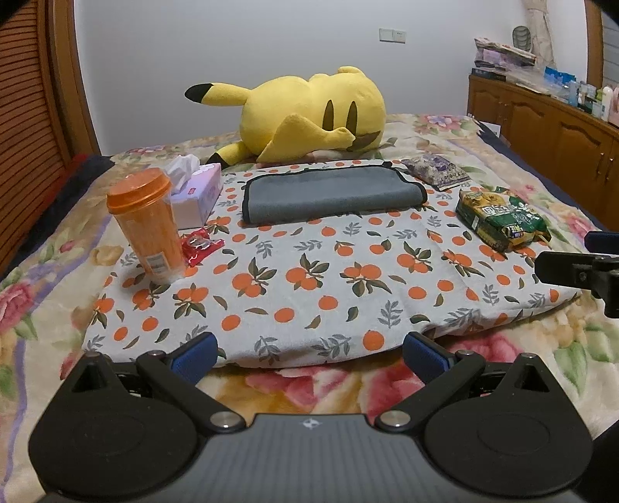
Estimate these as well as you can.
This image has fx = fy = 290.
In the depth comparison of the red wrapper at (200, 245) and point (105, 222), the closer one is the red wrapper at (200, 245).
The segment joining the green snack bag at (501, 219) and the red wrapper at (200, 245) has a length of 442 mm.
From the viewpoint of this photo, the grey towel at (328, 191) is 475 mm away.
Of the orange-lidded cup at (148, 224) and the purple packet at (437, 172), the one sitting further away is the purple packet.
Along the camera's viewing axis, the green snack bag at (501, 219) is 359 mm out.
